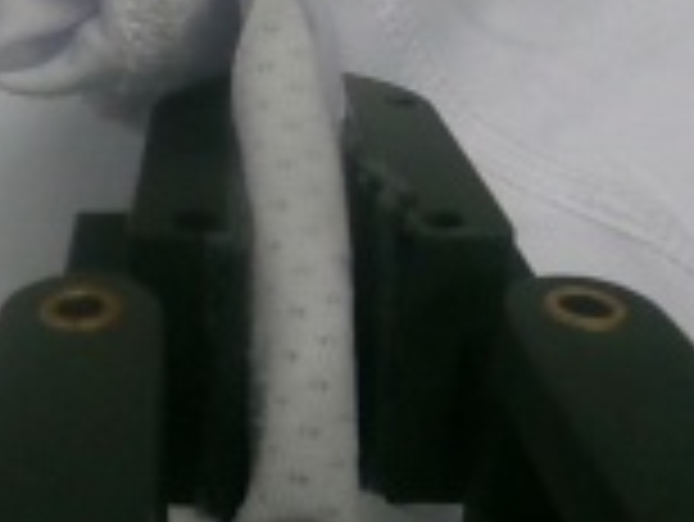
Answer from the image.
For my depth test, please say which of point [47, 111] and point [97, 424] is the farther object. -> point [47, 111]
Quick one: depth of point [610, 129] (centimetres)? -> 12.9
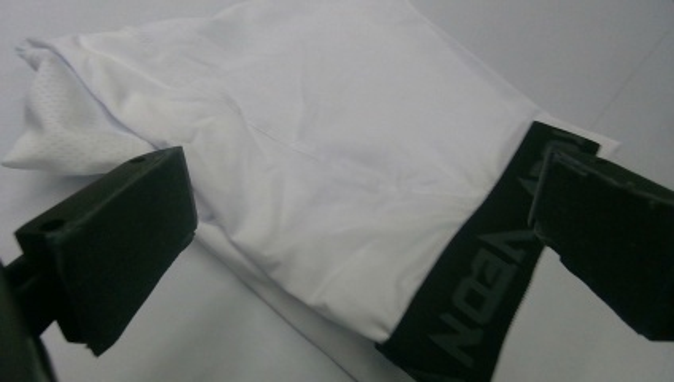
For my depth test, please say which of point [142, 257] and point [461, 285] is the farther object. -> point [461, 285]
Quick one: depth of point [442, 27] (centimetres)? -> 25.1
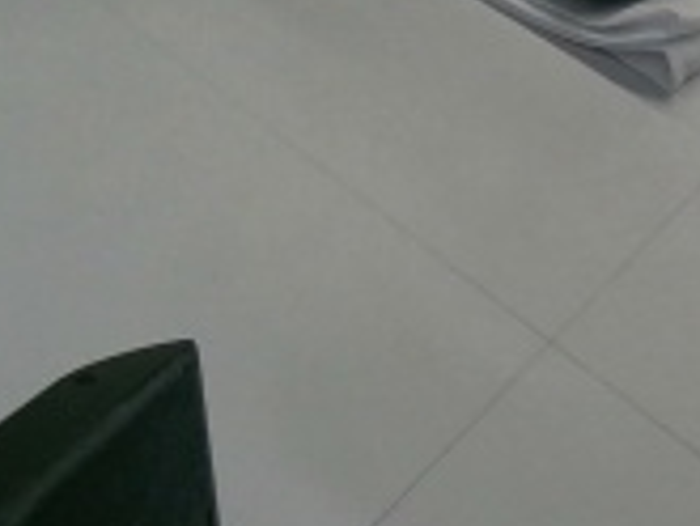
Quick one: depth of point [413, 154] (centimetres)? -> 24.7
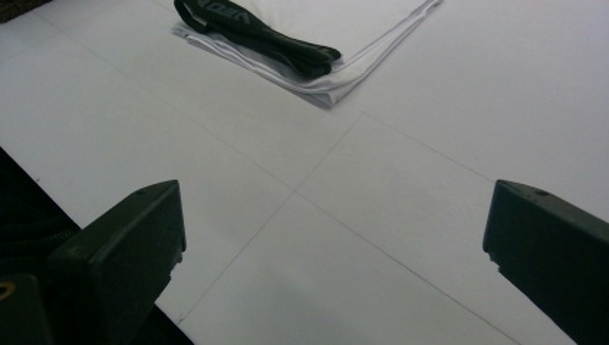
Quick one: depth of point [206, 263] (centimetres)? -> 19.5
